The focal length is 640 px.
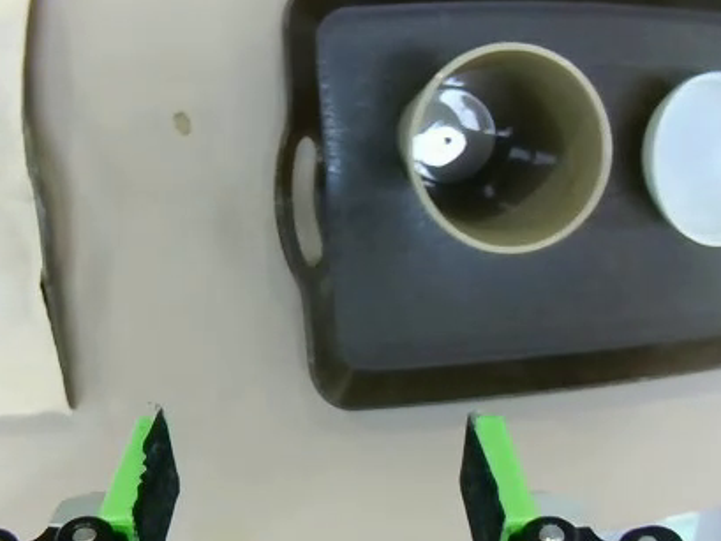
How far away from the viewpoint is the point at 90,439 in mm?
463

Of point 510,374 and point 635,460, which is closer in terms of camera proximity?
point 510,374

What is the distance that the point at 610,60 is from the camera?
40.7 centimetres

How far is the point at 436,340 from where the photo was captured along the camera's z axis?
0.451 meters

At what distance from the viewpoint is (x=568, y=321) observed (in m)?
0.453

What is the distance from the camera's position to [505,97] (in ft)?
1.294

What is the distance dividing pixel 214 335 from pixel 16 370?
155 millimetres

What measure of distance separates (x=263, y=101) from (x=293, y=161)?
0.051 meters

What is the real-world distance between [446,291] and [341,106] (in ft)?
0.474

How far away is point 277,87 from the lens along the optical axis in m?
0.405

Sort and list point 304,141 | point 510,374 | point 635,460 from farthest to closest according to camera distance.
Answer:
point 635,460, point 510,374, point 304,141

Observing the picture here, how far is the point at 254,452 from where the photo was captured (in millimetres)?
472

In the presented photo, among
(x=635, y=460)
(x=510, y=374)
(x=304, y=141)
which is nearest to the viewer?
(x=304, y=141)

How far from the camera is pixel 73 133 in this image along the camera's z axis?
0.402 m

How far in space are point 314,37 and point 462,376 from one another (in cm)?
25.4

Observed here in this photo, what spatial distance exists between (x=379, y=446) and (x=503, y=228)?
0.233 metres

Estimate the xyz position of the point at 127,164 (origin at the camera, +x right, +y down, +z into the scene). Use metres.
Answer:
(-0.157, -0.072, 0.411)

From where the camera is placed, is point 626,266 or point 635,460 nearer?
point 626,266

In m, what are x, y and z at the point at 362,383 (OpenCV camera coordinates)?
(0.002, 0.079, 0.448)

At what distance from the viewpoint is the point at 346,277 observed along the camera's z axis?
0.435 m

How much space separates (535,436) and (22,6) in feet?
1.602

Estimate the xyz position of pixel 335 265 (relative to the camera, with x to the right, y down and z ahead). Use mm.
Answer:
(-16, -4, 432)

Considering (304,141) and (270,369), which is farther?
(270,369)
